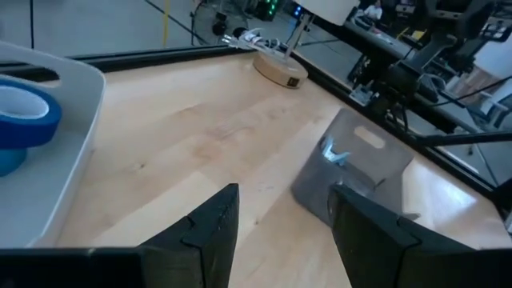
Should the end effector go left or right so it's aligned with the blue tape roll at (30, 111)? Left.
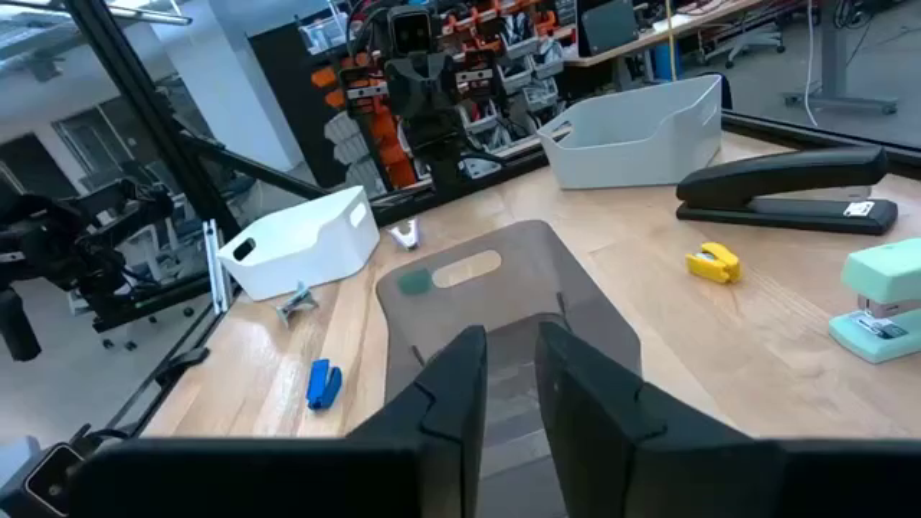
Should the end effector go left or right so it's aligned with the black stapler at (717, 192)? Right.
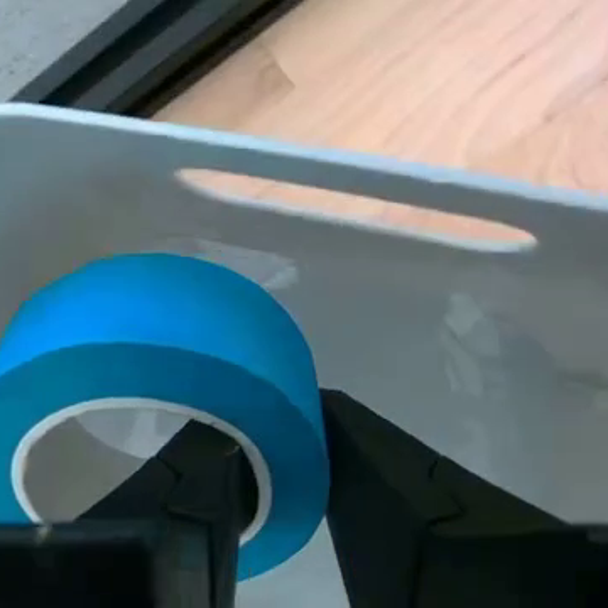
Should the end effector go left or right so it's aligned with the white bin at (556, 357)? Right.
